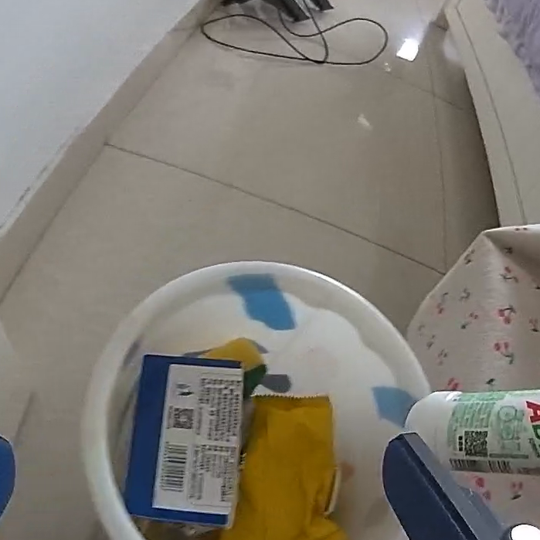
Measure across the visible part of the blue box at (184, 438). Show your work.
Actual span ≈ 9.0 cm
Opposite edges: (176, 523), (193, 356)
Span in the image = √((193 - 176)² + (523 - 356)²) = 168 px
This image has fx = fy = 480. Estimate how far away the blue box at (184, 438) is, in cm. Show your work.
Depth = focal length · actual span / span in the image = 480 · 9.0 / 168 = 25.7 cm
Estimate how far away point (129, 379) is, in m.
0.23
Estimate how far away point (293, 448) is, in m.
0.26
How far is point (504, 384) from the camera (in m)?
0.23
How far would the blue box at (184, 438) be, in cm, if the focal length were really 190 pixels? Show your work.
Depth = focal length · actual span / span in the image = 190 · 9.0 / 168 = 10.2 cm
